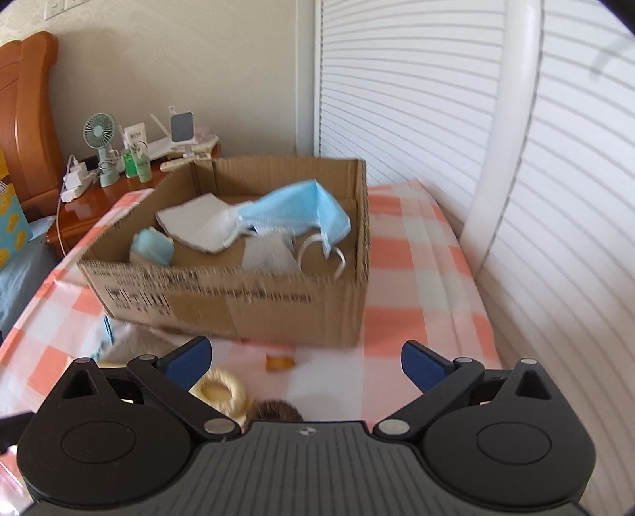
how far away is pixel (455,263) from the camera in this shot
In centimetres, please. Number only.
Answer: 32
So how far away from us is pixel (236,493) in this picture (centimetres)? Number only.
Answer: 4
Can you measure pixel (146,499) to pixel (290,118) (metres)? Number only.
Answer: 1.06
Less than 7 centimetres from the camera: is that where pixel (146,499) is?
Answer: yes
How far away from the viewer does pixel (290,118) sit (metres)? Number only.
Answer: 0.93
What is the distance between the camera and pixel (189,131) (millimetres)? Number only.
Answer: 647
